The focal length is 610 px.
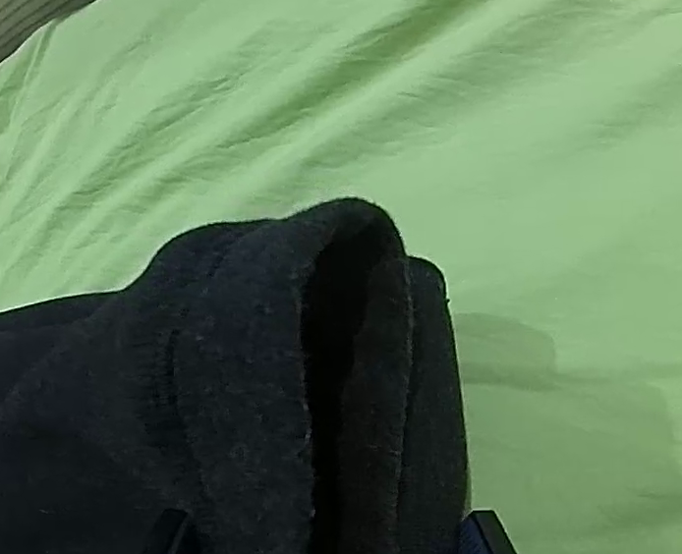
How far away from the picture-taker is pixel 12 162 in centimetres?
34.1

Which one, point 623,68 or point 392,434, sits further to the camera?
point 623,68

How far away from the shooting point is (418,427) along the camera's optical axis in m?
0.117

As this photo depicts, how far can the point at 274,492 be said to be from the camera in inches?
3.49

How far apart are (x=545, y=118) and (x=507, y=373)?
89 mm

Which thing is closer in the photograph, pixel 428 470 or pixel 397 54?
pixel 428 470

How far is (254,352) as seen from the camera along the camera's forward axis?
0.097 m

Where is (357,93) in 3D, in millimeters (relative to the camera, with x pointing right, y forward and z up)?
(6, 226, 71)

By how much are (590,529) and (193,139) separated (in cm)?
21.8

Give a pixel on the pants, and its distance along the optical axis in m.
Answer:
(293,468), 0.089 m

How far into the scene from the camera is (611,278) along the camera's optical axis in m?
0.155

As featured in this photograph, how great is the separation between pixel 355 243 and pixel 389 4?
0.158m

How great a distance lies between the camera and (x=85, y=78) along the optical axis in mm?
323

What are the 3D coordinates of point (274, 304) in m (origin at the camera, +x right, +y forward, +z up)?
(-0.011, 0.098, -0.004)

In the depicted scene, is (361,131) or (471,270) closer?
(471,270)

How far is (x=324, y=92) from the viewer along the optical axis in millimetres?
233

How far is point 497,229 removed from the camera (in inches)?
7.04

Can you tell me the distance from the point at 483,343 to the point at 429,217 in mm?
48
